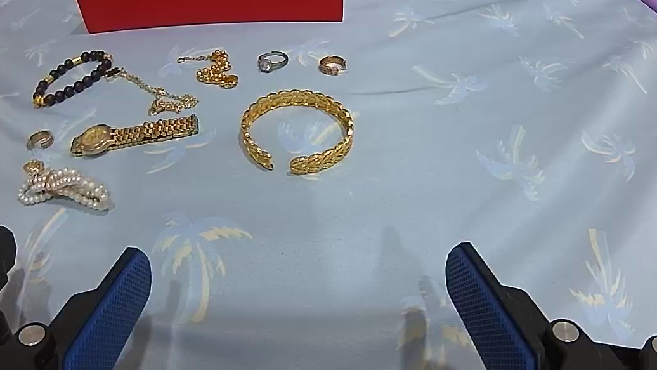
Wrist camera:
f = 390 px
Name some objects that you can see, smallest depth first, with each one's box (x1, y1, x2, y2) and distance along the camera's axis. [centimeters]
pearl bracelet: [18, 160, 110, 211]; 17.5 cm
gold chain: [240, 89, 353, 175]; 19.0 cm
gold wristwatch: [71, 114, 199, 157]; 20.5 cm
ring: [26, 130, 54, 150]; 21.4 cm
gold chain: [105, 69, 199, 116]; 23.9 cm
dark beaded bracelet: [33, 50, 113, 108]; 24.2 cm
gold chain: [177, 50, 238, 89]; 25.3 cm
ring: [258, 51, 289, 73]; 25.5 cm
ring: [318, 56, 348, 76]; 25.8 cm

